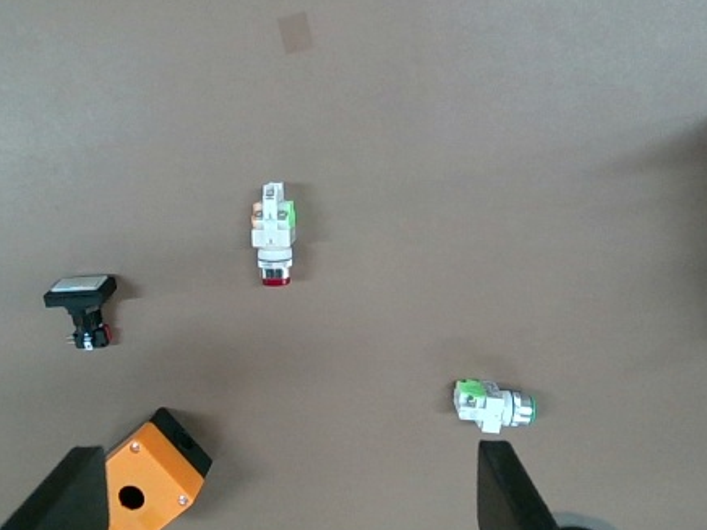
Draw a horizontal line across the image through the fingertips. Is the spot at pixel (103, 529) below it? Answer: Yes.
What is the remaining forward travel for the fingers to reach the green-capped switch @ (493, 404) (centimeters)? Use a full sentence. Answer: The axial distance from the jaws to the green-capped switch @ (493, 404) is 33 centimeters.
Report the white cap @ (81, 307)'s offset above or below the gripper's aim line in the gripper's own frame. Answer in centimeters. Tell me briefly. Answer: The gripper should go 4 centimeters down.
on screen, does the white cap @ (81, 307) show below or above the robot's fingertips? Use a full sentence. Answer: In the frame, the white cap @ (81, 307) is above the robot's fingertips.
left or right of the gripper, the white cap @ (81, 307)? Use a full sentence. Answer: To center on the white cap @ (81, 307), the arm must translate left.
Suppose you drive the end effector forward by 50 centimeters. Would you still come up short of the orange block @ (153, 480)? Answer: no
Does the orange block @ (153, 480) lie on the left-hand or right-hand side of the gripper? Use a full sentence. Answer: The lateral correction needed for the orange block @ (153, 480) is to the left.
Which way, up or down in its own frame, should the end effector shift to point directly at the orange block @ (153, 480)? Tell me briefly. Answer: Move the gripper down.
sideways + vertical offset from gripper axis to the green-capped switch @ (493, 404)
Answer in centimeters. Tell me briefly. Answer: Shift 14 centimeters to the right and 12 centimeters down.
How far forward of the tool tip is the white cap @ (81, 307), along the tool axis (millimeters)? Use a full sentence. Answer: The approach depth from the fingertips to the white cap @ (81, 307) is about 350 millimeters.
